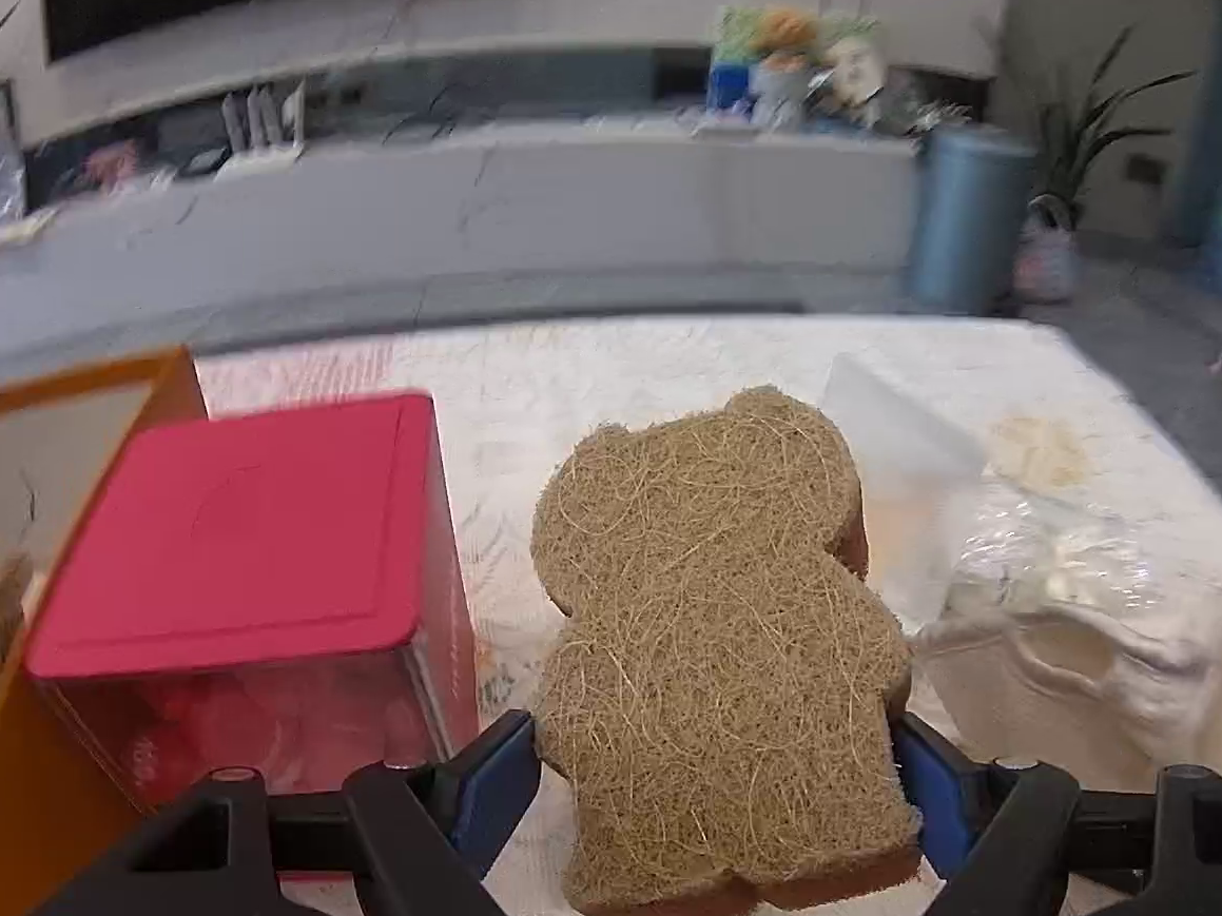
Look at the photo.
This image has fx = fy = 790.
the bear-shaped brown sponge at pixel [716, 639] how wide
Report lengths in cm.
roughly 6.1 cm

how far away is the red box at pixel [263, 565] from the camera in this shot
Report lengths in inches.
roughly 6.7 in

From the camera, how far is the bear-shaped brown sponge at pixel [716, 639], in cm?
roughly 12.9 cm

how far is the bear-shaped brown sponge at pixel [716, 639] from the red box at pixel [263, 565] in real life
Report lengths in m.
roughly 0.120 m

